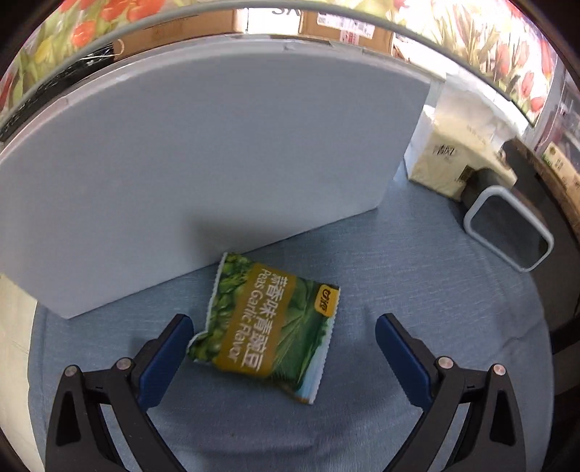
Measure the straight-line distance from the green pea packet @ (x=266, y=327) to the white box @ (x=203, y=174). Just about 7 centimeters.
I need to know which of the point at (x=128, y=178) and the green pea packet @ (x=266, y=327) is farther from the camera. Probably the green pea packet @ (x=266, y=327).
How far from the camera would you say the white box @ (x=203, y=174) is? Its depth is about 9 centimeters.
